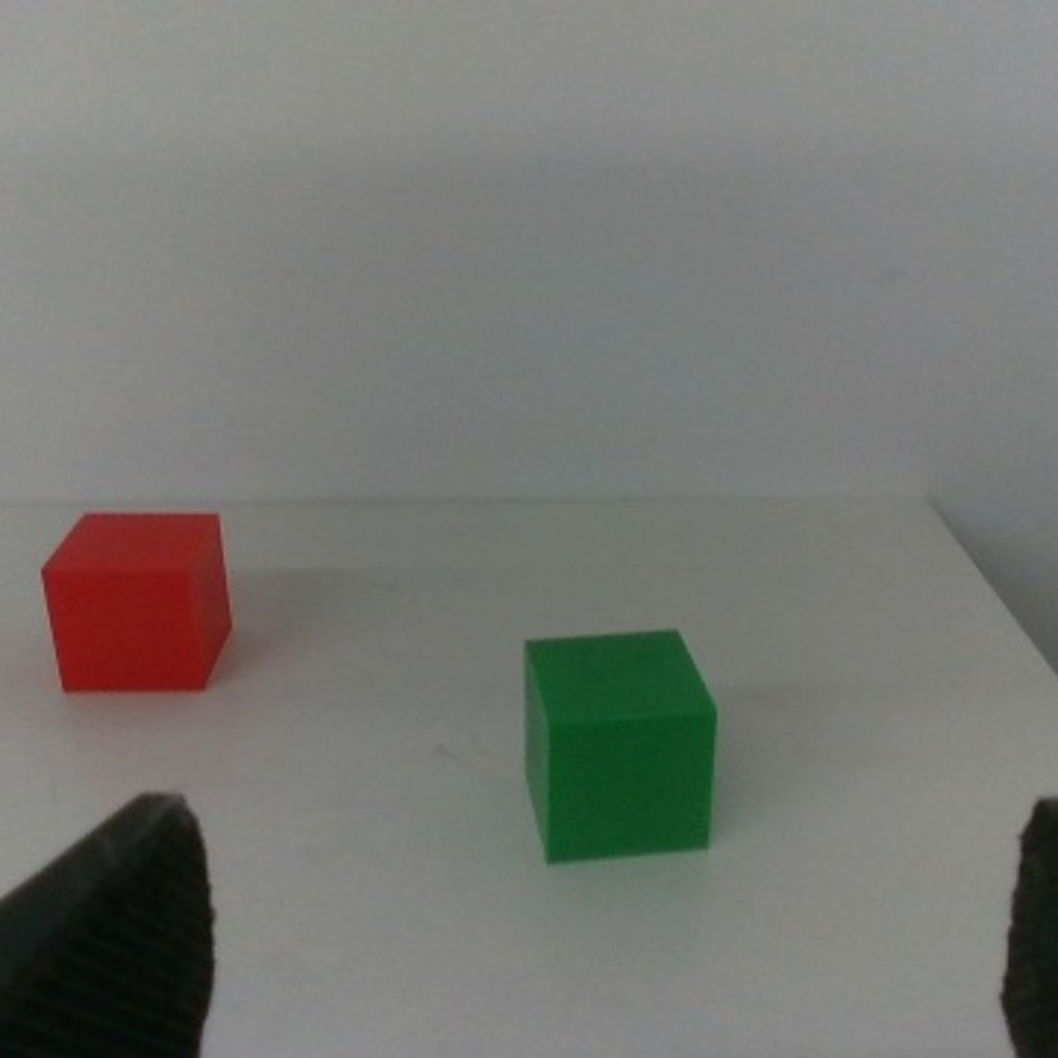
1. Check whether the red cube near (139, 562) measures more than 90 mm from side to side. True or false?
false
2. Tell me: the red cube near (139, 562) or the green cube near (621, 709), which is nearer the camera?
The green cube is the nearer one.
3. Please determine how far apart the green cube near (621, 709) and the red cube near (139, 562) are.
It comes to 19.5 cm.
